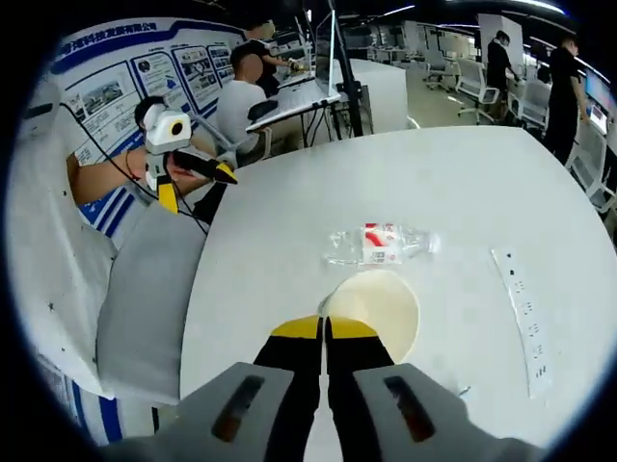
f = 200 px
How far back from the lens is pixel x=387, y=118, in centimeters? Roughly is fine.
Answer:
172 cm
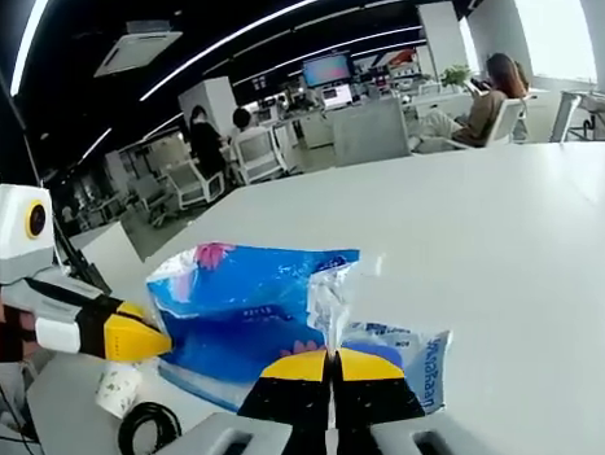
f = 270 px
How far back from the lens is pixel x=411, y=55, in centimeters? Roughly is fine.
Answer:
471 cm
